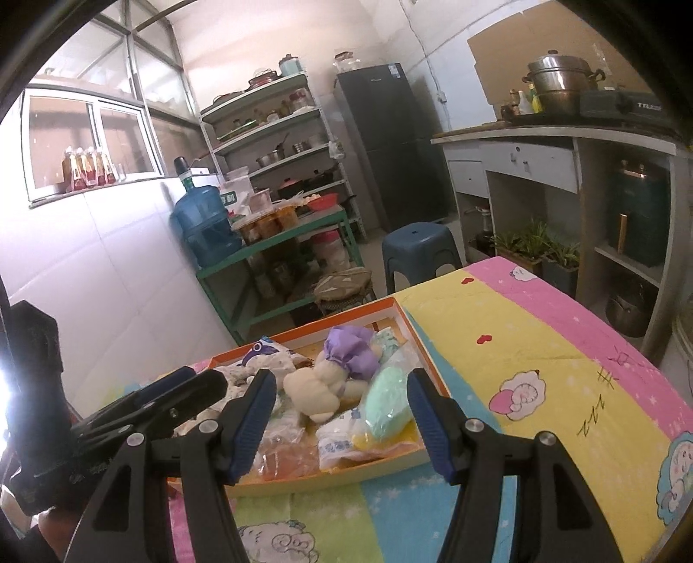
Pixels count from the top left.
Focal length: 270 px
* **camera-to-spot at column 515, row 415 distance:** 7.1 in
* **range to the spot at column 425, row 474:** 6.7 in
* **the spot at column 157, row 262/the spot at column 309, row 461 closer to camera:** The spot at column 309, row 461
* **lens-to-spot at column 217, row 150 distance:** 69.5 in
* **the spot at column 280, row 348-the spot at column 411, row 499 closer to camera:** The spot at column 411, row 499
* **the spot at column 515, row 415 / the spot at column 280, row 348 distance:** 11.0 in
